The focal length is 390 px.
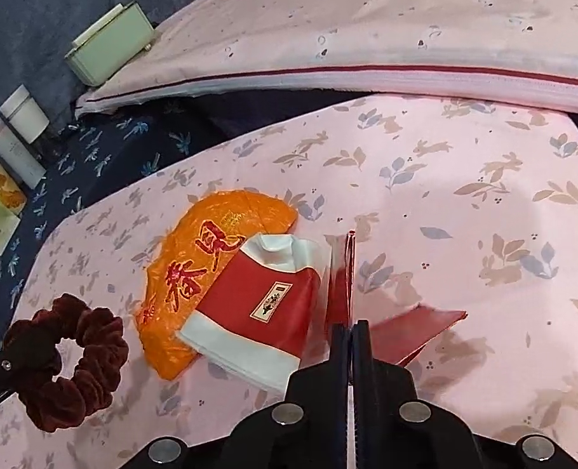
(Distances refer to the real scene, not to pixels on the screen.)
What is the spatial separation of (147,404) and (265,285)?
130mm

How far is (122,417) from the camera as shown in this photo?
0.828 feet

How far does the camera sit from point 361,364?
0.097 m

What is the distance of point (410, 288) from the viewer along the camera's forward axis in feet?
0.706

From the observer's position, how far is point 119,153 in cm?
63.6

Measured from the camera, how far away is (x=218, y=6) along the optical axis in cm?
74.8

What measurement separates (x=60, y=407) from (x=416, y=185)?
259 millimetres

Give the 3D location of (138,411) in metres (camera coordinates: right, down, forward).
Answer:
(-0.113, 0.125, 0.250)

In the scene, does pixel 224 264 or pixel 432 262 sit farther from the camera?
pixel 224 264

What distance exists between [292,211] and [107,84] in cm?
64.5

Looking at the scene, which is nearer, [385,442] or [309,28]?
[385,442]

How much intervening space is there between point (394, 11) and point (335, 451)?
1.408ft

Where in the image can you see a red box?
[343, 282]

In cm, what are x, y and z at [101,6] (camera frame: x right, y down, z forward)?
(-49.1, -55.8, 78.5)

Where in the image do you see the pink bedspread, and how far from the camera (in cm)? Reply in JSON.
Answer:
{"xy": [476, 225], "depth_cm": 21.9}

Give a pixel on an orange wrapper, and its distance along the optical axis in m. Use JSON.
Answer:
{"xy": [203, 270], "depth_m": 0.262}

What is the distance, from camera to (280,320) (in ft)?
0.669

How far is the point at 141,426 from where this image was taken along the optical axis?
24.1cm

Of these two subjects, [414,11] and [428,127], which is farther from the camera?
[414,11]

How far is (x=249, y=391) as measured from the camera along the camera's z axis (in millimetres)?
223
